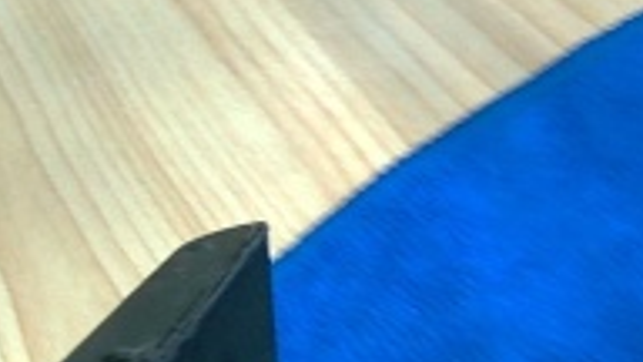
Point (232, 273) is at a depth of 0.086m.
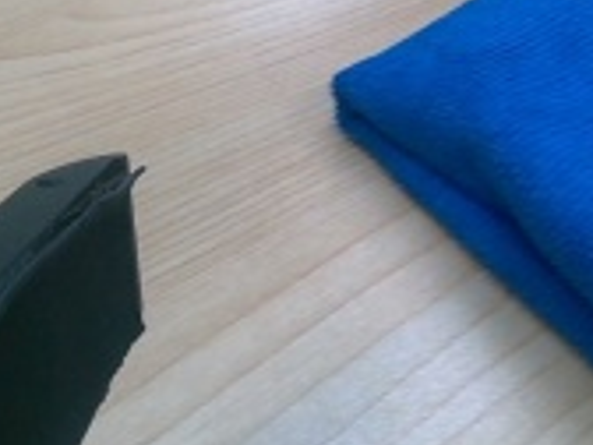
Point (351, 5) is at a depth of 0.215m.
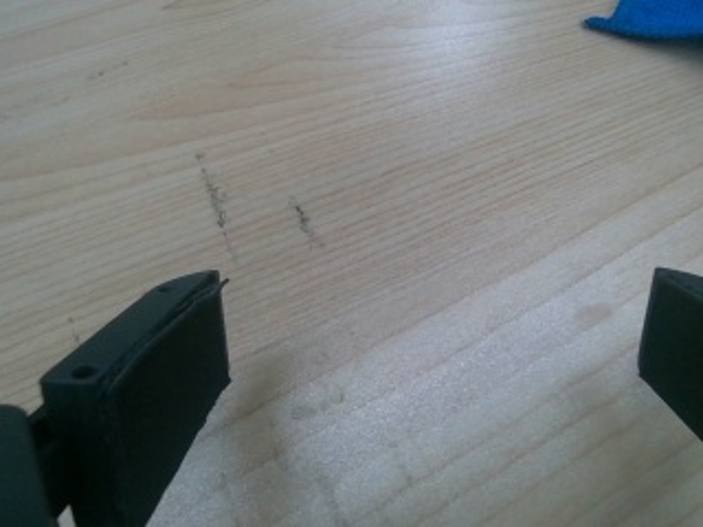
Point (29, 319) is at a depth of 0.127m.
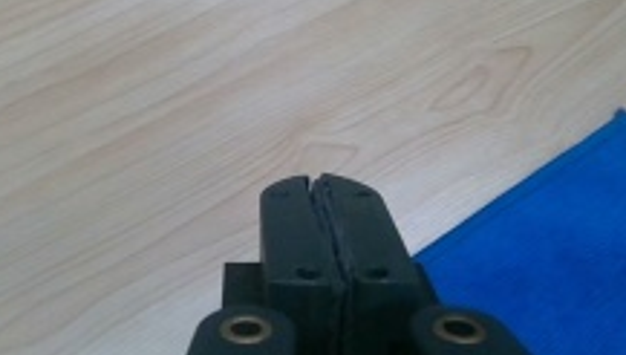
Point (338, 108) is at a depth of 0.258m.
